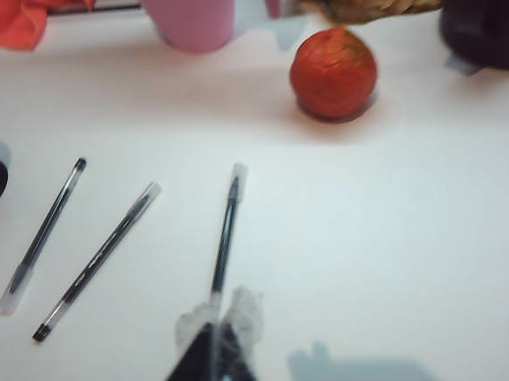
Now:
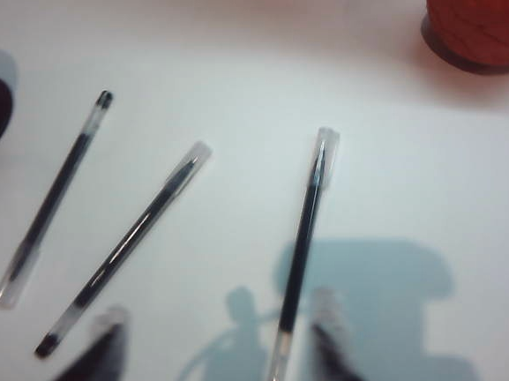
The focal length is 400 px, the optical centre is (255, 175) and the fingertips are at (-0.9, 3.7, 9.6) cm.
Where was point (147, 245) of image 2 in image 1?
[117, 255]
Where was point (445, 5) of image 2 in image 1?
[297, 84]
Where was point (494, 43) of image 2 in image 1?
[329, 102]
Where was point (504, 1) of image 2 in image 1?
[325, 77]
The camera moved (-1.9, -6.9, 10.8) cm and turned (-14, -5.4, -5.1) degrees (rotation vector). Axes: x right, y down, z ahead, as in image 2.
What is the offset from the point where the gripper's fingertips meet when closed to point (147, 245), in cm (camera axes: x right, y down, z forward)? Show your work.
Match in image 1: (117, 255)
Lens distortion: small
With the camera's turn undone = (117, 255) rotated by (14, 5.4, 5.1) degrees = (158, 145)
Parallax in y = 145 - 245 = -100 px
Pixels from centre = 145 - 175 = -30 px
Depth = (focal length × move down - pixels from centre × move ahead) / parallax = (400 × (-6.9) - (-30) × 10.8) / (-100) = (-2760 - (-324)) / (-100) = -2436 / (-100) = 24.4 cm
Right of the camera = (x - centre x) × depth / focal length = (147 - 255) × 24.4 / 400 = -6.6 cm
Down from the camera = (y - centre y) × depth / focal length = (245 - 175) × 24.4 / 400 = 4.3 cm
Offset = (right, down, depth) - fingertips = (-6.6, 4.3, 24.4) - (-0.9, 3.7, 9.6) = (-5.7, 0.6, 14.8) cm
Between the fingers? no
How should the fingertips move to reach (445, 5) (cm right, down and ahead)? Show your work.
Match in image 1: (297, 84)
Lens distortion: small
With the camera's turn undone = (297, 84) rotated by (14, 5.4, 5.1) degrees = (355, -23)
Parallax in x = 355 - 445 = -90 px
Pixels from centre = 355 - 255 = 100 px
Depth = (focal length × move right - pixels from centre × move ahead) / parallax = (400 × (-1.9) - 100 × 10.8) / (-90) = (-760 - 1080) / (-90) = -1840 / (-90) = 20.4 cm
Right of the camera = (x - centre x) × depth / focal length = (445 - 255) × 20.4 / 400 = 9.7 cm
Down from the camera = (y - centre y) × depth / focal length = (5 - 175) × 20.4 / 400 = -8.7 cm
Offset = (right, down, depth) - fingertips = (9.7, -8.7, 20.4) - (-0.9, 3.7, 9.6) = (10.6, -12.4, 10.8) cm
Between the fingers? no
